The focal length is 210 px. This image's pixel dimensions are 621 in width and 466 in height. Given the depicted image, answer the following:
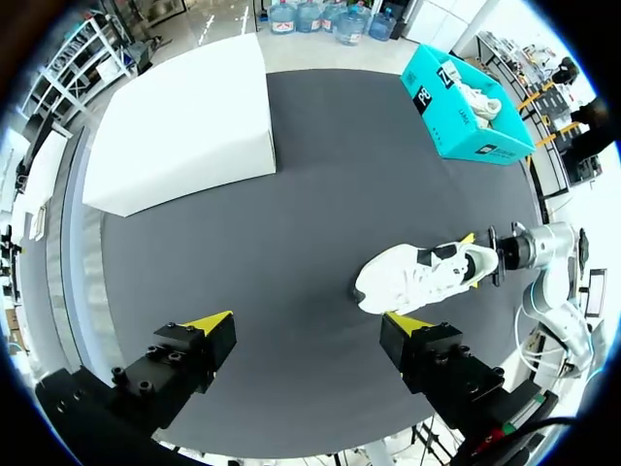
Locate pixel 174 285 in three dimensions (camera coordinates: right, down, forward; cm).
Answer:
(-26.1, 9.3, 32.8)

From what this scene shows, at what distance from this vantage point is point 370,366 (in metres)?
0.335

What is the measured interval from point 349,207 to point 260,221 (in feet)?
0.534

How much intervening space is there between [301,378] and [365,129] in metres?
0.525

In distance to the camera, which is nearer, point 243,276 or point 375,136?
point 243,276

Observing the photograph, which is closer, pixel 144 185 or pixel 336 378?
pixel 144 185

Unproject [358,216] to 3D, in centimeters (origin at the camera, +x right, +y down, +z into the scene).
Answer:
(9.1, -4.0, 36.7)

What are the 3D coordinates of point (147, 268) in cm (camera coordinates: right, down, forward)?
(-33.4, 6.3, 32.6)

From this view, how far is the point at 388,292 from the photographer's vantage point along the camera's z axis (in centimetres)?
28.6

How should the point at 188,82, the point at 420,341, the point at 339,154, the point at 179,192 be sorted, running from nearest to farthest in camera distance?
the point at 420,341, the point at 188,82, the point at 179,192, the point at 339,154

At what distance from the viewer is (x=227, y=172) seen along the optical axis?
1.016 feet

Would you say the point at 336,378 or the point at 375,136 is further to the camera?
the point at 375,136

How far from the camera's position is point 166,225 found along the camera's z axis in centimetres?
33.9

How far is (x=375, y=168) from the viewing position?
0.381 meters

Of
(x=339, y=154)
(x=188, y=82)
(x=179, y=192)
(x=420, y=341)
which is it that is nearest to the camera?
(x=420, y=341)

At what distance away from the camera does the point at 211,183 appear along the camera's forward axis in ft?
1.079

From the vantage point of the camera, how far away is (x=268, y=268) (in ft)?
1.134

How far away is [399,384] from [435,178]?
18.59 inches

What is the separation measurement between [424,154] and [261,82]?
38.0 cm

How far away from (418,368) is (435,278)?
266 mm

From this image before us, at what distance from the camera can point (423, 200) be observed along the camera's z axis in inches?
15.05

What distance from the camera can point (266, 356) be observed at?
326 millimetres

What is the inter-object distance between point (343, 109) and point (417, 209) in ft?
0.898
